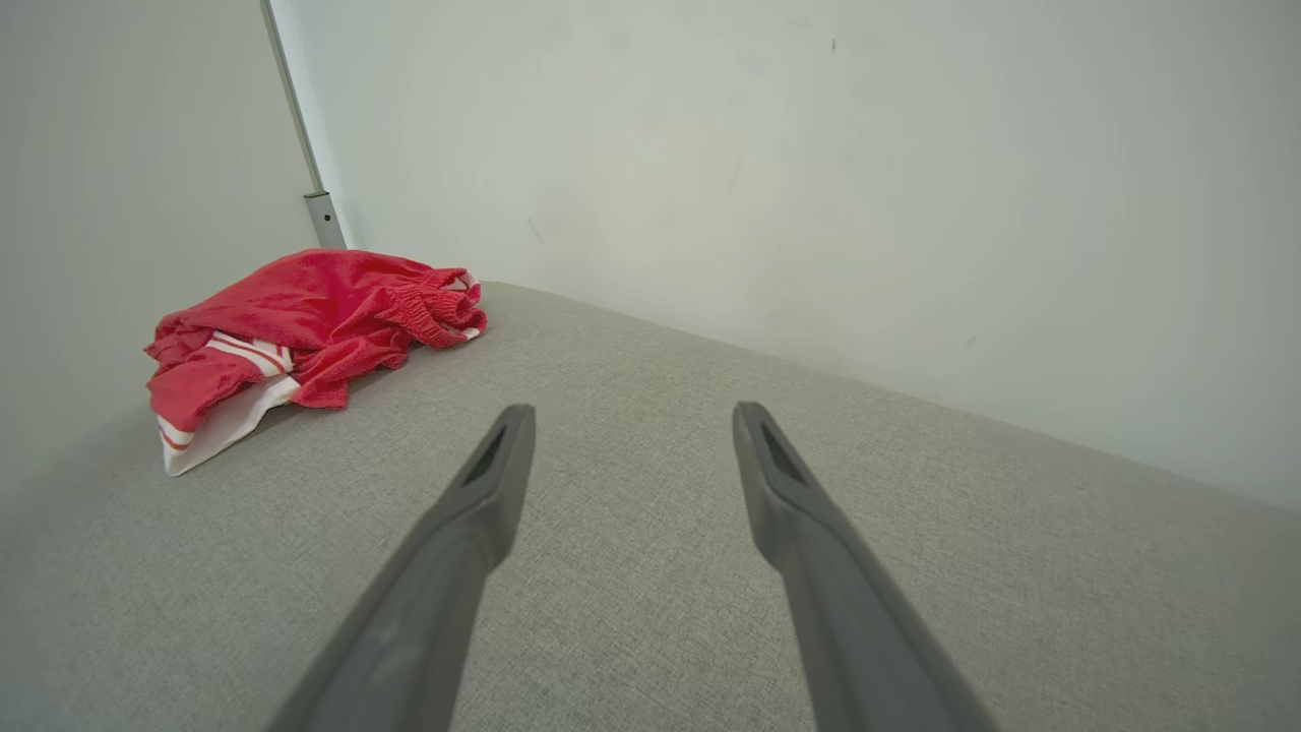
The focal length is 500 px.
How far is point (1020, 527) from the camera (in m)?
0.246
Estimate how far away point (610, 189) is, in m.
0.603
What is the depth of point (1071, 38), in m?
0.335
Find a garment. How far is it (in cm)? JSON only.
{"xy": [318, 321], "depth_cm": 37.3}
